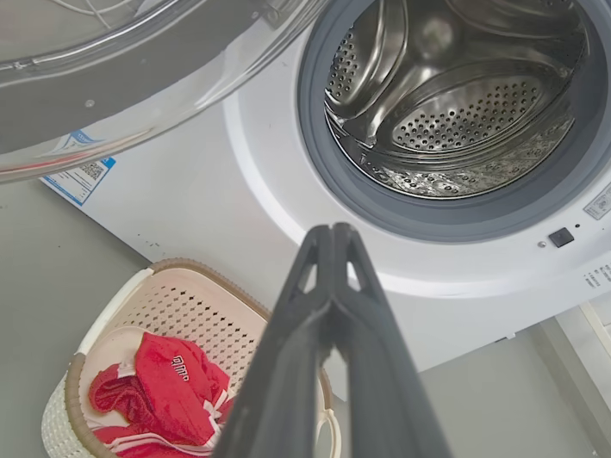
the point at x=553, y=71 camera depth ... 0.716m.
nearer of the point at x=260, y=140 and the point at x=522, y=41 ... The point at x=260, y=140.
closer one (the point at x=84, y=282, the point at x=104, y=431) ... The point at x=104, y=431.
closer: the point at x=584, y=330 or the point at x=49, y=325 ... The point at x=49, y=325.
spatial distance the point at x=84, y=282 to the point at x=49, y=325 ... 0.071m.
